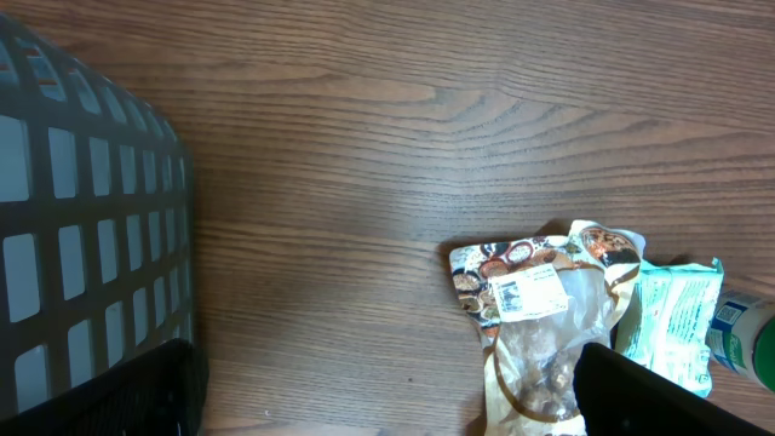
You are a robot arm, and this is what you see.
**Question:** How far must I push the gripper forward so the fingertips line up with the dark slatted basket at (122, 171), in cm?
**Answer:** 10.9 centimetres

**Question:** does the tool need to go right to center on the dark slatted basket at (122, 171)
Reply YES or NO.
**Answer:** NO

